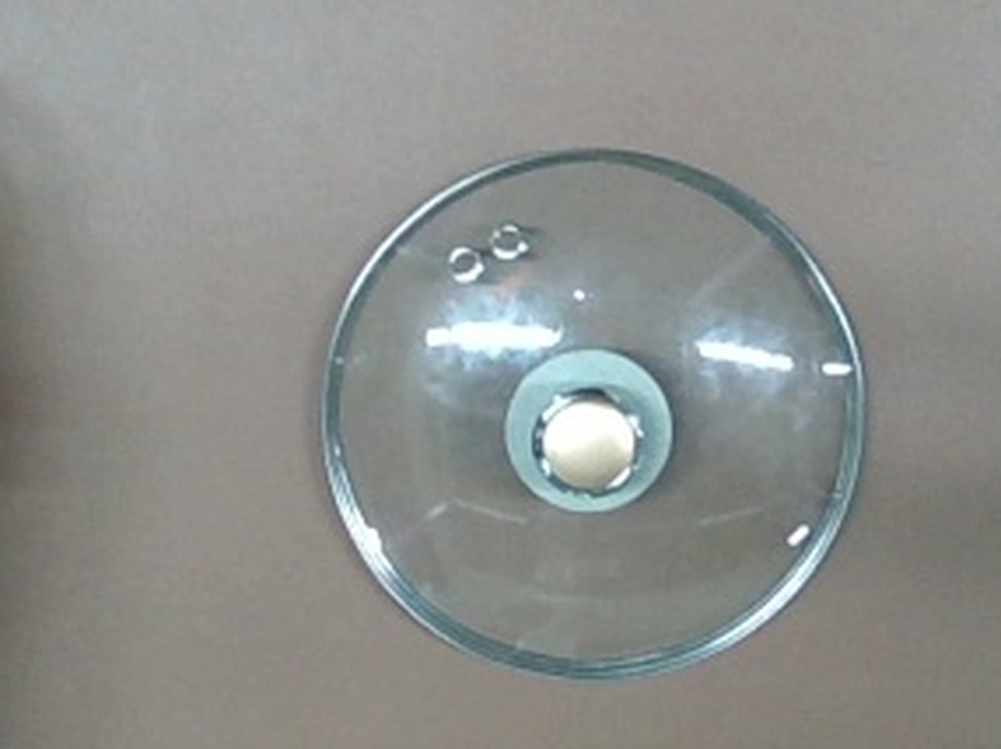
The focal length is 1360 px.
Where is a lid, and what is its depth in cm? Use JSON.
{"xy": [596, 369], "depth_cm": 57.1}
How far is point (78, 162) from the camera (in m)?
0.609
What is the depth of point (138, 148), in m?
0.608
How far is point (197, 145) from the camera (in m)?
0.606
